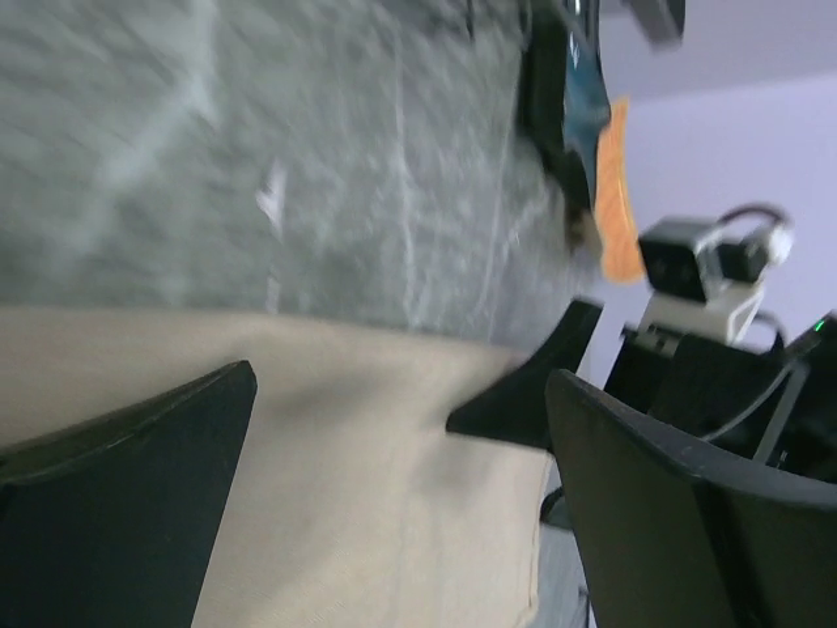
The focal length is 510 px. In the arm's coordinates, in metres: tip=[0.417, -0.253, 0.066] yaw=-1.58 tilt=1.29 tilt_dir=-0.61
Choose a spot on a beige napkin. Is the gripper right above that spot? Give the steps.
Beige napkin: pixel (368, 517)
Where the gripper would land: (268, 370)
Error right in the picture ≈ 0.065 m
Error up in the picture ≈ -0.069 m
Picture right, in the arm's axes = (cos(yaw), sin(yaw)) = (cos(-1.58), sin(-1.58)) = (-0.009, -1.000)
Picture up, in the arm's axes = (-sin(yaw), cos(yaw)) = (1.000, -0.009)
Move = error right * picture right + error up * picture up = 0.065 * (-0.009, -1.000) + (-0.069) * (1.000, -0.009) = (-0.070, -0.064) m
Goal = tip + move = (0.417, -0.253) + (-0.070, -0.064) = (0.347, -0.317) m
Distance to move = sqrt((-0.070)^2 + (-0.064)^2) = 0.095 m
Lined up (within 0.02 m)? 0.095 >= 0.02, so no
